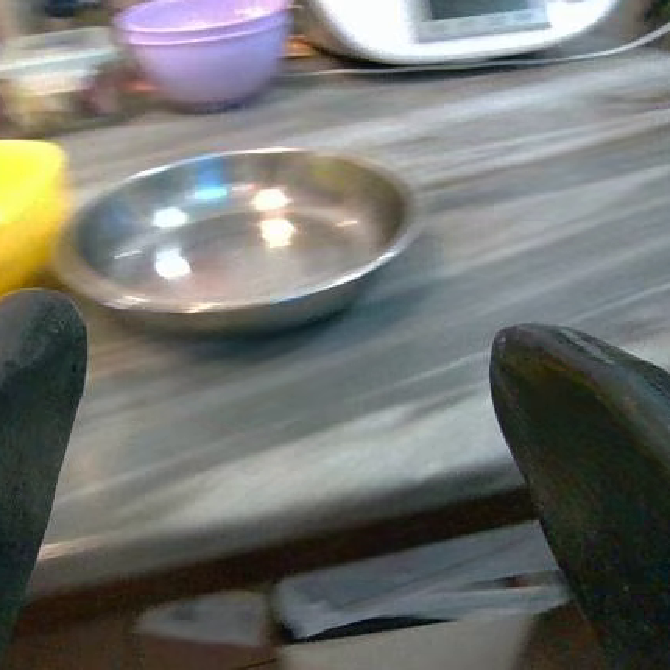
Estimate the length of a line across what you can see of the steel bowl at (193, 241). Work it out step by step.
True size ≈ 14.9 cm
Opposite edges: (59, 245), (411, 237)
Size in pixels = √((411 - 59)² + (245 - 237)²) = 352 px
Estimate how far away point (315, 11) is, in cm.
56.2
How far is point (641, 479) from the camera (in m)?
0.067
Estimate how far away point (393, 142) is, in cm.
42.5
